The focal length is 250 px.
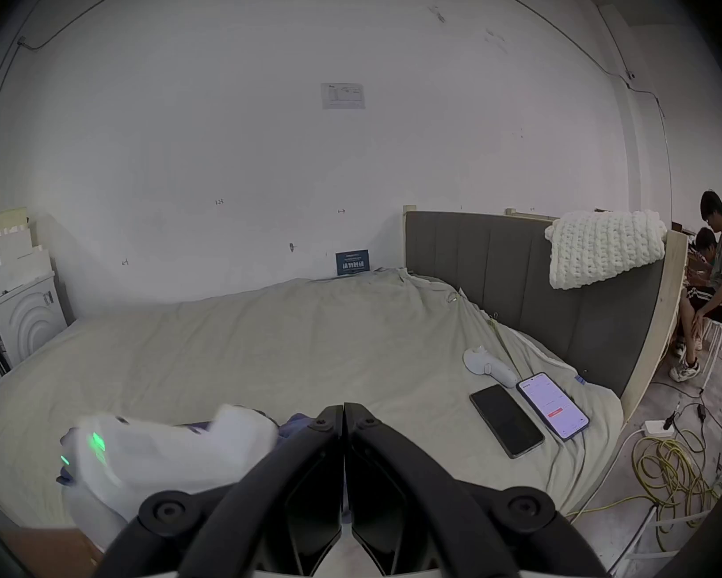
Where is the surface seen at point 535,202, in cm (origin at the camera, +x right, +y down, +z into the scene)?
(133.2, -66.7, 155.9)

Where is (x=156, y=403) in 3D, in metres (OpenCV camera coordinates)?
(-0.450, 0.250, 0.392)

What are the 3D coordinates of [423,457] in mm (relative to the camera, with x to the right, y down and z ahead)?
(20, 51, 64)

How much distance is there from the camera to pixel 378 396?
0.45 meters

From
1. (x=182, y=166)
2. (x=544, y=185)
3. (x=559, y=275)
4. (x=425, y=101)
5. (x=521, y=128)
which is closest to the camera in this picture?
(x=559, y=275)

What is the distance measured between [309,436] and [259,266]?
1.25m

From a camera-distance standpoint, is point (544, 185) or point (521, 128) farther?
point (544, 185)

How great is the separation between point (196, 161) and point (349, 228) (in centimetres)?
87.5

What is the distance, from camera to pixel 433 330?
2.118 feet

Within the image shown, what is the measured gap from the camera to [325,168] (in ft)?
3.83

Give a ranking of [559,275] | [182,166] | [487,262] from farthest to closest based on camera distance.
[182,166] > [487,262] > [559,275]

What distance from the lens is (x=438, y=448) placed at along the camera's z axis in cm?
32.9

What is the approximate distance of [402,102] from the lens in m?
1.15

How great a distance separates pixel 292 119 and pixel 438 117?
824 millimetres

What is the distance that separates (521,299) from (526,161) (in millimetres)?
1551

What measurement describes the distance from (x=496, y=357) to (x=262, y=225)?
113.3cm

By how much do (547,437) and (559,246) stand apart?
1.128 feet

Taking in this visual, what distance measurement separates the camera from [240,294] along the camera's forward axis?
43.62 inches

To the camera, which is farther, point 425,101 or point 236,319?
point 425,101

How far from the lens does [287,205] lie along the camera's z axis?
3.831 feet

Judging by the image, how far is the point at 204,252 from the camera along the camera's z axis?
1.11 m

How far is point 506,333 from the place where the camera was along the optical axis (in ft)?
1.82
